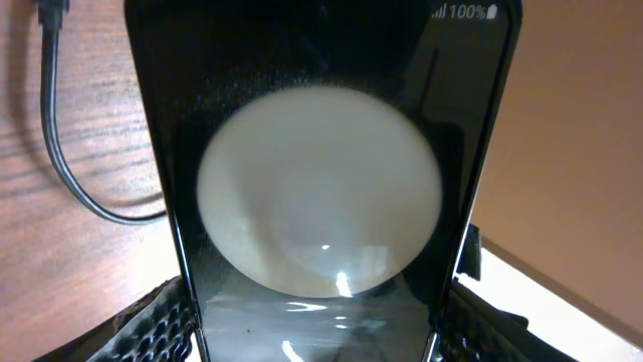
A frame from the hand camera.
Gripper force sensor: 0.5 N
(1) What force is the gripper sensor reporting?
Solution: The gripper sensor is reporting 0.5 N.
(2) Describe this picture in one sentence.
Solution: A phone with a dark, reflective screen showing a pale oval shape sits between black gripper fingers, with a dark cable on a wooden surface to the left.
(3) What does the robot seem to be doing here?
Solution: The gripper seems to be holding or reaching around a device with a dark, glossy screen.
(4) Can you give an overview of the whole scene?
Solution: A phone with a glossy dark screen fills the middle of the view, showing a large pale oval and a full battery reading at the top. Black textured gripper fingers reach in from the bottom on either side of it. A dark cable curves over a brown wood-grain surface on the left, and plain tan and white areas are on the right.
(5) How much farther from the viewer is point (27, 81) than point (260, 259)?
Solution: 1.8 inches, approximately.
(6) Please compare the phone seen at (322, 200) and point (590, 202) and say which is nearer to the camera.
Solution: The closer one is the phone seen at (322, 200).
